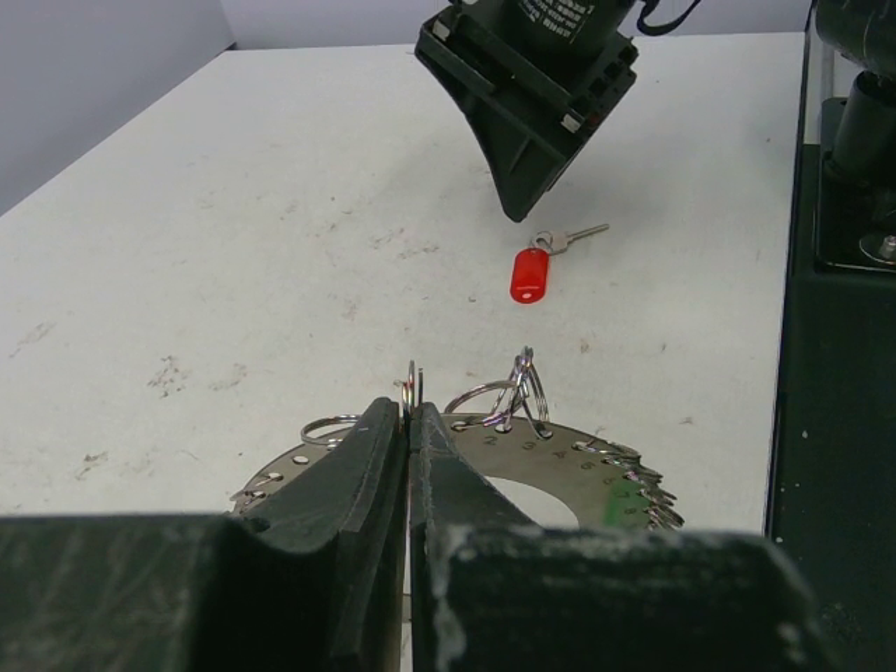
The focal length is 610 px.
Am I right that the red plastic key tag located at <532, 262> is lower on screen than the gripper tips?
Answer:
No.
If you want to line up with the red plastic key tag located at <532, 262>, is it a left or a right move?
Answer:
The answer is right.
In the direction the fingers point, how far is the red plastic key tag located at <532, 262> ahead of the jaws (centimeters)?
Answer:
Around 21.1 centimeters forward.
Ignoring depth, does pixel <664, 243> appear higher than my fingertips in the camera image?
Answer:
Yes.
